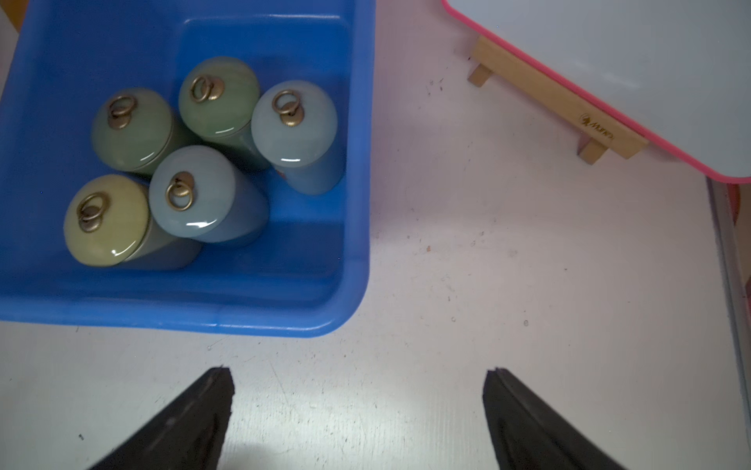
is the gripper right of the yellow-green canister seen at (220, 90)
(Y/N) Y.
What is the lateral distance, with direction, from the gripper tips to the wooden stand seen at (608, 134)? Right 24.7 centimeters.
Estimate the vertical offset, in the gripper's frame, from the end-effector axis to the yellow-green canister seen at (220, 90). Up 9.0 centimeters.
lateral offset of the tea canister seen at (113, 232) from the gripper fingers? Left 21.7 centimeters.
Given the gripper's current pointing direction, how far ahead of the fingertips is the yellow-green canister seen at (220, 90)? 20.8 centimeters.
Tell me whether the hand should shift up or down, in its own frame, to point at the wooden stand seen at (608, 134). Up.
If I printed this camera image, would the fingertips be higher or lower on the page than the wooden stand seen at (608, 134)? Lower.
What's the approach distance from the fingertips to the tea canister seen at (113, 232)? 13.8 centimeters.
